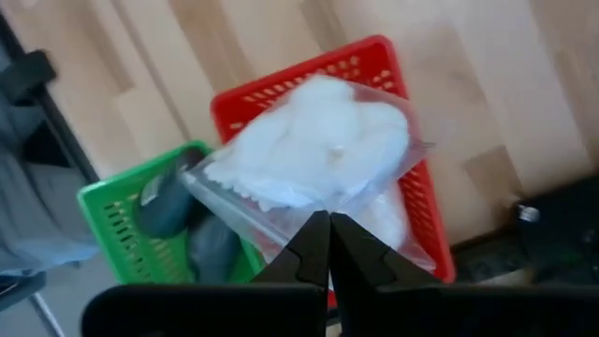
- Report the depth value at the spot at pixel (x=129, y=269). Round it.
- 0.23 m
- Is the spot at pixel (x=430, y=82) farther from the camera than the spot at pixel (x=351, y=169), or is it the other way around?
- The spot at pixel (x=430, y=82)
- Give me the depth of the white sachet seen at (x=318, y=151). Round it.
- 0.14 m
